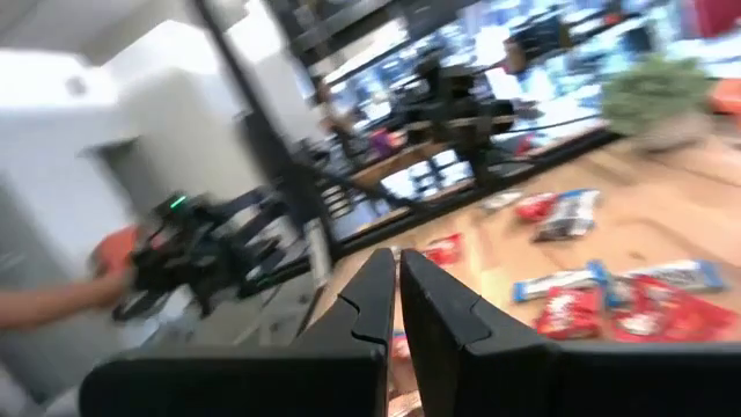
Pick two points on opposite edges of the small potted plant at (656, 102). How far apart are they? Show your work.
Real size ≈ 14.0 cm
Edges: (656, 55), (656, 151)
Apparent size = 151 - 55 = 96 px
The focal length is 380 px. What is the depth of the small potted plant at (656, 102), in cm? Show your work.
Depth = focal length × real size / apparent size = 380 × 14.0 / 96 = 55.4 cm
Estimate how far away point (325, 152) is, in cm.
218.5
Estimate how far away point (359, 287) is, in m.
0.079
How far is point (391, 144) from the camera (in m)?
2.024
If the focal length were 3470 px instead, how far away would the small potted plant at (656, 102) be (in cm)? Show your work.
Depth = focal length × real size / apparent size = 3470 × 14.0 / 96 = 506.0 cm
